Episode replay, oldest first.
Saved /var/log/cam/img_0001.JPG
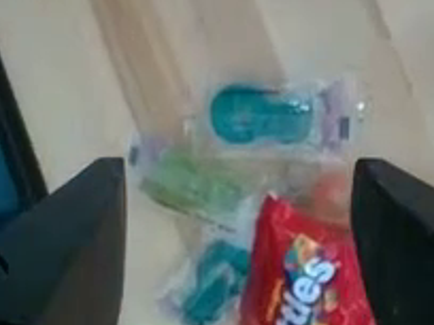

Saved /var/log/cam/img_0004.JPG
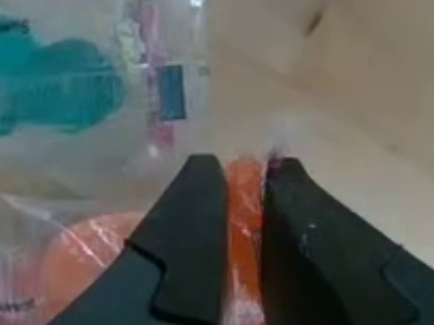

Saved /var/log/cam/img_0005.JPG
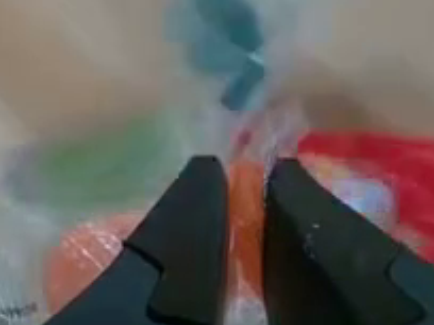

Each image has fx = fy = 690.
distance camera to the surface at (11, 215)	220 mm
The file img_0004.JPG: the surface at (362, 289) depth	68 mm
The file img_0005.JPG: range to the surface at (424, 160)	157 mm
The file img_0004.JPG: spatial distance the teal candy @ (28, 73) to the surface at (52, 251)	40 mm
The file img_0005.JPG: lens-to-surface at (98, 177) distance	200 mm
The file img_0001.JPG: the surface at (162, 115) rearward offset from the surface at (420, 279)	231 mm
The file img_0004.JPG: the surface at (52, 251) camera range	154 mm
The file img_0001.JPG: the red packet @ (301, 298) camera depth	274 mm
